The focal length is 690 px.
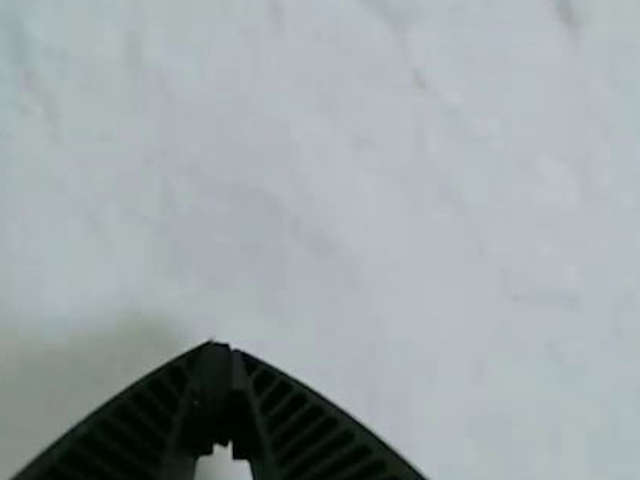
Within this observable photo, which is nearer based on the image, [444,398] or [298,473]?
[298,473]

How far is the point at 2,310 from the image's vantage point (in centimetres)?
14.1

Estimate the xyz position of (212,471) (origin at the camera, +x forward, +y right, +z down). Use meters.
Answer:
(0.135, -0.021, 0.046)

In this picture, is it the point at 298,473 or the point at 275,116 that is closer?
the point at 298,473

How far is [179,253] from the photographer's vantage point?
0.143 metres

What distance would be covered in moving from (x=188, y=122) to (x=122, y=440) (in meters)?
0.073

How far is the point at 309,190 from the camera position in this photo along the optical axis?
0.474 ft

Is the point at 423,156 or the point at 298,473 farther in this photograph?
the point at 423,156

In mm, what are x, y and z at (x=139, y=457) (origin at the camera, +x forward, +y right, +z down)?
(96, -25, 31)

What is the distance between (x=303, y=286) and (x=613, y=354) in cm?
6.1

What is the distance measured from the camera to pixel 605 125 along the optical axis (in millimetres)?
146

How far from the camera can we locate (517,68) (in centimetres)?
14.9

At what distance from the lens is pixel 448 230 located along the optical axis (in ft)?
0.468

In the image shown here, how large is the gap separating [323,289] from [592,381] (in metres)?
0.054

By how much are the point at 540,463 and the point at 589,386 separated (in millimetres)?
17

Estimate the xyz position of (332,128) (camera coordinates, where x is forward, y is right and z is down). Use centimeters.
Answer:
(14.7, 0.2, -2.3)

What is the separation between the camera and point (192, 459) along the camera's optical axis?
0.106 metres

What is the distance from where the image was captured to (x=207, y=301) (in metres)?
0.141

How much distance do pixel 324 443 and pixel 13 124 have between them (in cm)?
9.9

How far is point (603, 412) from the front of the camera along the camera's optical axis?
13.6cm

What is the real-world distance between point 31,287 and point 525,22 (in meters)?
0.117
